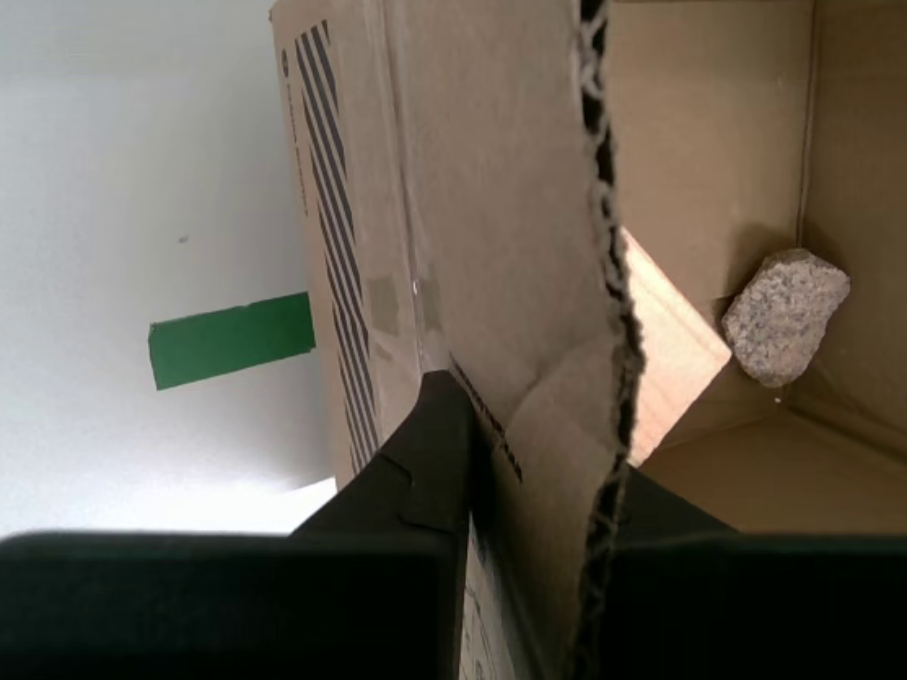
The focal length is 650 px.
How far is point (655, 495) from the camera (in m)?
0.065
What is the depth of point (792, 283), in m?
0.280
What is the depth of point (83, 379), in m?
0.207
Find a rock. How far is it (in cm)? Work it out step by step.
Location: (775, 322)
Endpoints: (746, 371), (818, 257)
Span in pixels = √((818 − 746)² + (371 − 257)²) = 135 px
True span ≈ 6.1 cm
Distance = focal length × true span / span in pixels = 650 × 6.1 / 135 = 29.4 cm
